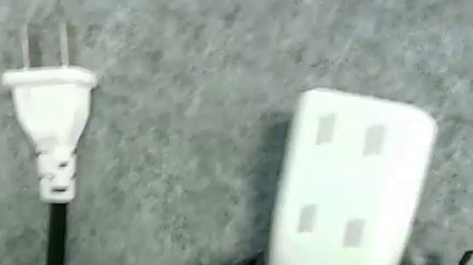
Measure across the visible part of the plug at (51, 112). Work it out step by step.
True span ≈ 2.1 cm
Opposite edges: (20, 123), (89, 99)
Apparent span = √((89 - 20)² + (123 - 99)²) = 73 px
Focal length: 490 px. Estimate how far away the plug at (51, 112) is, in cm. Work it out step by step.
Distance from the camera = focal length × true span / apparent span = 490 × 2.1 / 73 = 14.1 cm
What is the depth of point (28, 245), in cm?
15.4
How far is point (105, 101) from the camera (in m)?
0.15
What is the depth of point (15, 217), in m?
0.16
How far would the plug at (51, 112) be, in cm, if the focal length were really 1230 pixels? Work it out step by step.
Distance from the camera = focal length × true span / apparent span = 1230 × 2.1 / 73 = 35.4 cm
